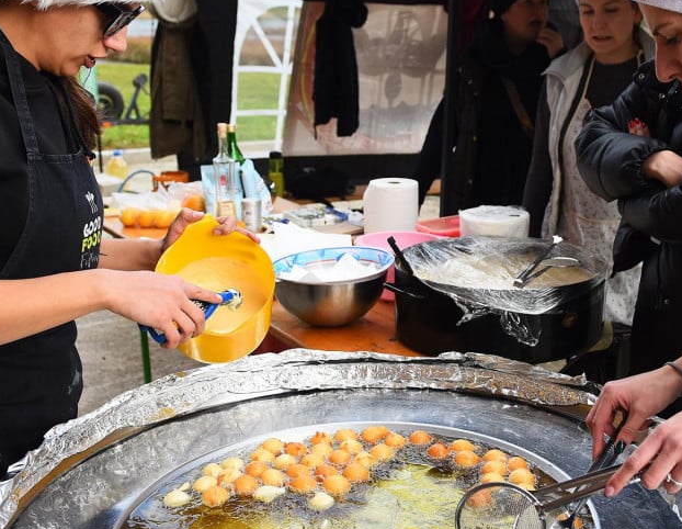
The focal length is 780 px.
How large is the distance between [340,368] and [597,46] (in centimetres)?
203

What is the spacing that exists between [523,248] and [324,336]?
78 centimetres

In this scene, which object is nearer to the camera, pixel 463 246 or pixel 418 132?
pixel 463 246

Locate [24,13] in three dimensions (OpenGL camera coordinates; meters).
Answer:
(-0.62, 0.50, -1.61)

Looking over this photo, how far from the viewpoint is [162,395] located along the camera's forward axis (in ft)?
6.28

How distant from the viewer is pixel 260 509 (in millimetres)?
1558

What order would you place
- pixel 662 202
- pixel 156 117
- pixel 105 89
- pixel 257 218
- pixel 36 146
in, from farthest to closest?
pixel 105 89, pixel 156 117, pixel 257 218, pixel 662 202, pixel 36 146

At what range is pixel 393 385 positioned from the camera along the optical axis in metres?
2.00

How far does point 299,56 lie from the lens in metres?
8.02

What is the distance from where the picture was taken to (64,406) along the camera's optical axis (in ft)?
5.89

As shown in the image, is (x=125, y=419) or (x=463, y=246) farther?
(x=463, y=246)

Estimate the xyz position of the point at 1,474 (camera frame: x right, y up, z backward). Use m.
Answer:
(-0.69, -0.43, -1.68)

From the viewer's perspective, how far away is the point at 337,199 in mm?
6642

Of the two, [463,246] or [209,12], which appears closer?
[463,246]

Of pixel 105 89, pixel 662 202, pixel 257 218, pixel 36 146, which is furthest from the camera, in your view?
pixel 105 89

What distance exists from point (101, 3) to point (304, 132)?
701 cm

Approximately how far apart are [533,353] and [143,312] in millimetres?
1136

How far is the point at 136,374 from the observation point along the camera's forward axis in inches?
199

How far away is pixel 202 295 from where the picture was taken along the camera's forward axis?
1644 millimetres

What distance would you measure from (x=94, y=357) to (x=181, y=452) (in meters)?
3.83

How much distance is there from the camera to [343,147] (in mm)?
8685

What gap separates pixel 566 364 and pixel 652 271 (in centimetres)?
54

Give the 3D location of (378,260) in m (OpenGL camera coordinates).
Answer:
(0.13, 0.01, -2.73)
